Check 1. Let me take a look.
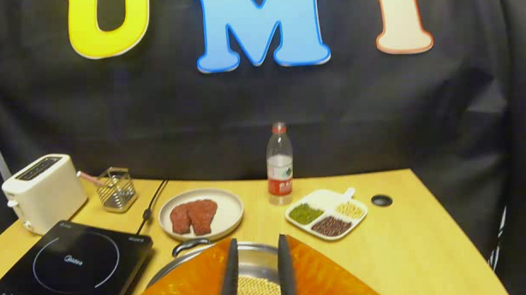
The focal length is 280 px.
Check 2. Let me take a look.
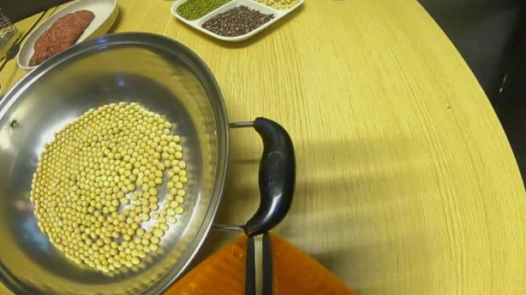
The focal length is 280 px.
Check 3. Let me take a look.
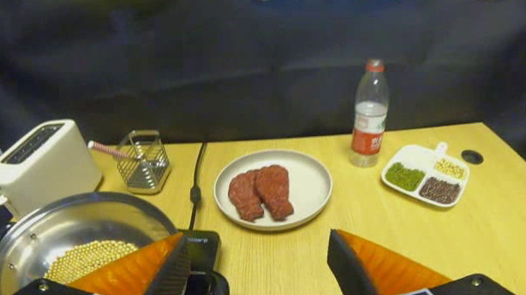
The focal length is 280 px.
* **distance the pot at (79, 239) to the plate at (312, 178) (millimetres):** 408
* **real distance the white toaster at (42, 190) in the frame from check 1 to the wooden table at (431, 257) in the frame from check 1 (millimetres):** 871
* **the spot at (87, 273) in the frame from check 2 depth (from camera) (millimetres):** 170
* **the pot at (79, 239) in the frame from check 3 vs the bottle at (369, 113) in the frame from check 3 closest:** pot
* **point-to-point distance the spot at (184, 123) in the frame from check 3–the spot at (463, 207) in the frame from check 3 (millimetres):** 621
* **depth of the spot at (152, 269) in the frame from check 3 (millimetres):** 104
